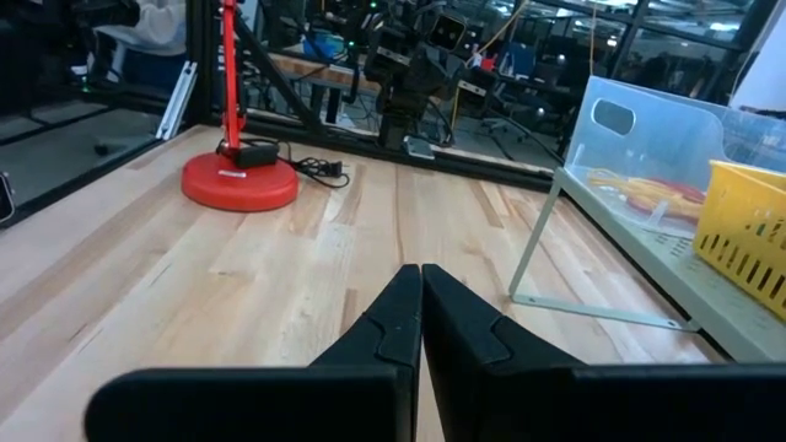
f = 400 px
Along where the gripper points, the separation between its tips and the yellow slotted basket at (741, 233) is 12.0 centimeters.
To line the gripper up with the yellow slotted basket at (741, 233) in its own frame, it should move 19.5 centimeters right and 3.5 centimeters down.
